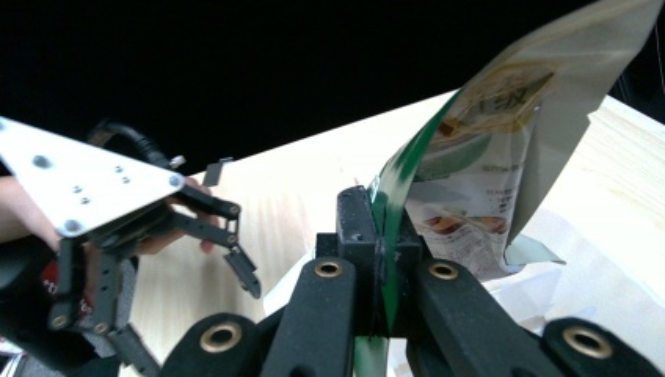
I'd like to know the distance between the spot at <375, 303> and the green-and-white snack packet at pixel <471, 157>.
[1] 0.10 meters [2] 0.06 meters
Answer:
[2]
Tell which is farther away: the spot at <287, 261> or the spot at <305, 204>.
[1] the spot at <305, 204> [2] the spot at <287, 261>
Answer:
[1]
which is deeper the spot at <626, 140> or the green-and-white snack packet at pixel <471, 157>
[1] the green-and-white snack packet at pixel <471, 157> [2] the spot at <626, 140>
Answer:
[2]
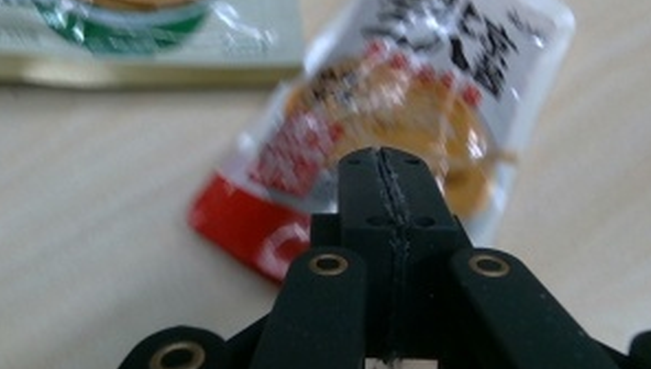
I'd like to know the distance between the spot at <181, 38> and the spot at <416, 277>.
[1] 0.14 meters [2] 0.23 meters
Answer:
[1]
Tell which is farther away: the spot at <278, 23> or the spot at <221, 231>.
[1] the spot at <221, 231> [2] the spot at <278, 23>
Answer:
[2]
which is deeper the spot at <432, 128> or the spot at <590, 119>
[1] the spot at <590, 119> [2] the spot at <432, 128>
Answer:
[1]
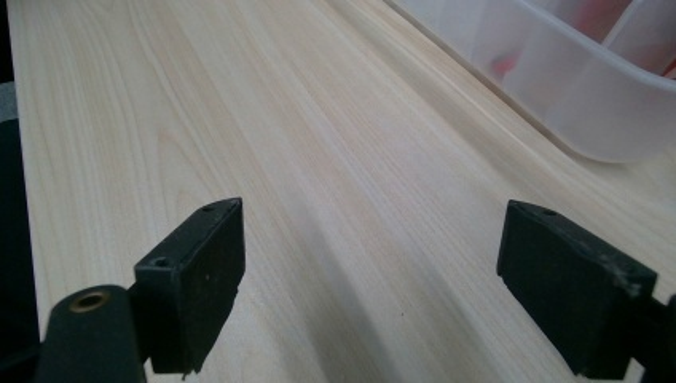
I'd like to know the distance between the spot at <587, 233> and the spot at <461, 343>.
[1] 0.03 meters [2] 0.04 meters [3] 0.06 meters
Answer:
[3]
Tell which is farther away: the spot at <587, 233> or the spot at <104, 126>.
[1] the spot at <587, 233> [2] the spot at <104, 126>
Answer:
[2]
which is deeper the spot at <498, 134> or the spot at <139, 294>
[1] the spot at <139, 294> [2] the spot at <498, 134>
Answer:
[2]
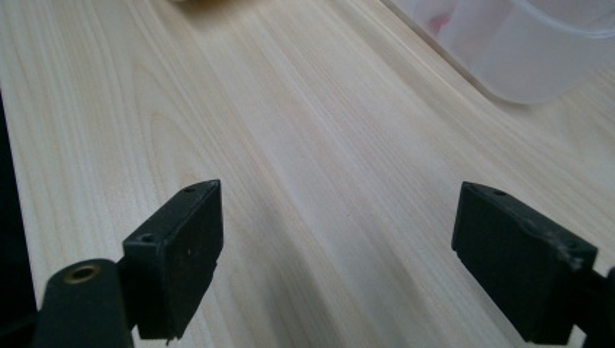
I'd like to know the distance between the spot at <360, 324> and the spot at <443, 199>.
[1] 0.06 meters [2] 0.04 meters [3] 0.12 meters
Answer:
[1]
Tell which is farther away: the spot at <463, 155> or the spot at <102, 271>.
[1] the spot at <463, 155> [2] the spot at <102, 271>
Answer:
[1]
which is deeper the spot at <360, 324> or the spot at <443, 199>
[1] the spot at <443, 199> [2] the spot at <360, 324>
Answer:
[1]
